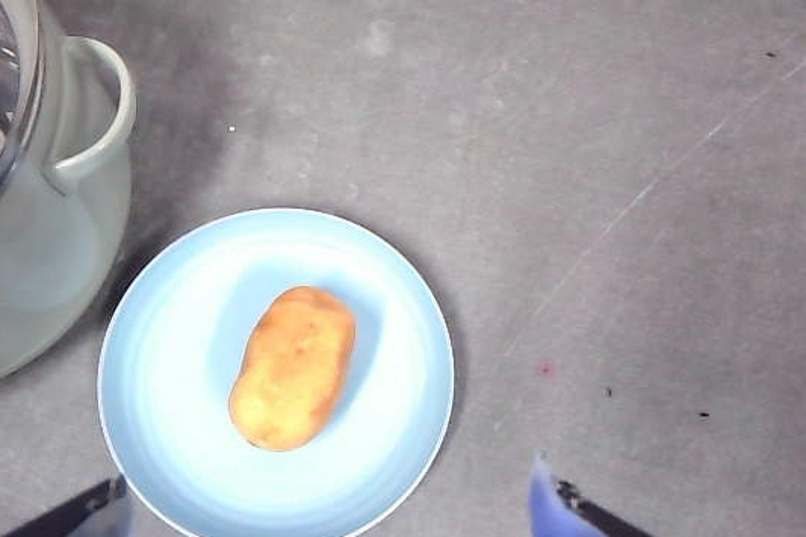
Placing ten identical items end to end, which would make the longer row: ten of the plate at <239, 498> or the brown potato at <289, 381>?
The plate.
Which of the plate at <239, 498> or the brown potato at <289, 381> would need the larger backdrop to be photographed in full?
The plate.
Cropping away the half of the image with the part of the plate at <239, 498>, which half would be kept, left or right?
Right.
To get the plate at <239, 498> out of the picture by the shortest sideways route, do I slide it right or left?
Left.
